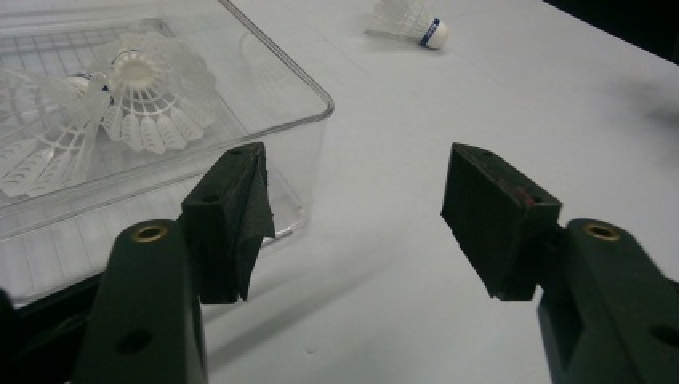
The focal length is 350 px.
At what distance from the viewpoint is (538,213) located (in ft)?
0.253

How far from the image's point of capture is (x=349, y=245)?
18.7cm

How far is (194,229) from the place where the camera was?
7.7 cm

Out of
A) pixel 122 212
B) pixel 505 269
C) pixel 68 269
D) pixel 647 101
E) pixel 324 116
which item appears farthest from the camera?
pixel 647 101

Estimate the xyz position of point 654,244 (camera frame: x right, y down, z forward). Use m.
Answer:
(0.207, 0.034, 0.227)

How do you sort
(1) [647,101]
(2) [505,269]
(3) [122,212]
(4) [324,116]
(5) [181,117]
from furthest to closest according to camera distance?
(1) [647,101] > (5) [181,117] > (3) [122,212] > (4) [324,116] > (2) [505,269]

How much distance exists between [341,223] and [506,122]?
0.613 feet

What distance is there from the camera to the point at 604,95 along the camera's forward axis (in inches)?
14.03

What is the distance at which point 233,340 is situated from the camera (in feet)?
0.481

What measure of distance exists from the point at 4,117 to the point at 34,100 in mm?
18

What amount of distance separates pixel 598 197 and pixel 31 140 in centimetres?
35.4

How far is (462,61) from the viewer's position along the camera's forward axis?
0.353m

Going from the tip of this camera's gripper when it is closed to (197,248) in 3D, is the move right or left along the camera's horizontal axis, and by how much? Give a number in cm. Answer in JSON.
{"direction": "left", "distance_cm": 3.7}

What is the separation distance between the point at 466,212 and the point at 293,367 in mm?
97

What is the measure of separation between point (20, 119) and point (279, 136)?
0.491ft

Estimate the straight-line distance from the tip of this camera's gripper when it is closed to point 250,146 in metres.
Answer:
0.034

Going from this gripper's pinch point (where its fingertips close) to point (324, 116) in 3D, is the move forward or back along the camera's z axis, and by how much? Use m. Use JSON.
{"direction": "forward", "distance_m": 0.021}

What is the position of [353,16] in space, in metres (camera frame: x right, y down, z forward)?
(0.014, -0.193, 0.379)

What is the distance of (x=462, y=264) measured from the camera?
191mm

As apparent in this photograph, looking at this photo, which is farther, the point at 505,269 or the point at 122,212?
the point at 122,212

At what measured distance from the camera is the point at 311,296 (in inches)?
6.49

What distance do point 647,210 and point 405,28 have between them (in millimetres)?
253

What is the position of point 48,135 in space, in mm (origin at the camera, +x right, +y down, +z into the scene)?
(-152, -30, 180)

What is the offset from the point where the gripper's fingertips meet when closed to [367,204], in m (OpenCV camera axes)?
(0.012, 0.012, 0.101)

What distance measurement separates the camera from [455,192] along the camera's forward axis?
0.106 meters

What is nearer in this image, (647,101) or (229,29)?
(229,29)

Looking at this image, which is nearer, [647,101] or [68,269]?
[68,269]
